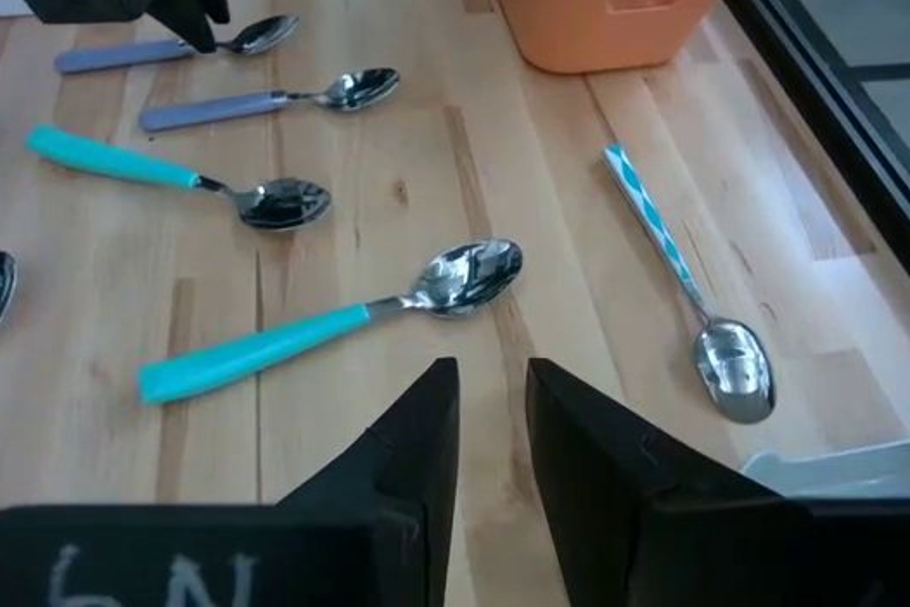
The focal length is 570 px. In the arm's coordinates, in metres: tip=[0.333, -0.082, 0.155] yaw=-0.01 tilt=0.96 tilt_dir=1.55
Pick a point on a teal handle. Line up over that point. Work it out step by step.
Teal handle: pixel (173, 379)
Spot straight below the gripper: (468, 542)
Error right in the picture ≈ -0.136 m
Error up in the picture ≈ 0.065 m
Picture right, in the arm's axes = (cos(yaw), sin(yaw)) = (cos(-0.01), sin(-0.01)) = (1.000, -0.010)
Picture up, in the arm's axes = (-sin(yaw), cos(yaw)) = (0.010, 1.000)
Move = error right × picture right + error up × picture up = -0.136 × (1.000, -0.010) + 0.065 × (0.010, 1.000) = (-0.135, 0.066) m
Target = tip + move = (0.333, -0.082) + (-0.135, 0.066) = (0.198, -0.016) m
Length of the move = √((-0.135)² + 0.066²) = 0.150 m
Lined up before the move (within 0.02 m)? 0.150 ≥ 0.02, so no
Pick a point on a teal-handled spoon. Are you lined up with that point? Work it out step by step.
Teal-handled spoon: pixel (466, 277)
Spot straight below the gripper: (468, 542)
Error right in the picture ≈ 0.000 m
Error up in the picture ≈ 0.123 m
Picture right, in the arm's axes = (cos(yaw), sin(yaw)) = (cos(-0.01), sin(-0.01)) = (1.000, -0.010)
Picture up, in the arm's axes = (-sin(yaw), cos(yaw)) = (0.010, 1.000)
Move = error right × picture right + error up × picture up = 0.000 × (1.000, -0.010) + 0.123 × (0.010, 1.000) = (0.001, 0.123) m
Target = tip + move = (0.333, -0.082) + (0.001, 0.123) = (0.334, 0.041) m
Length of the move = √(0.001² + 0.123²) = 0.123 m
Lined up (within 0.02 m)? 0.123 ≥ 0.02, so no
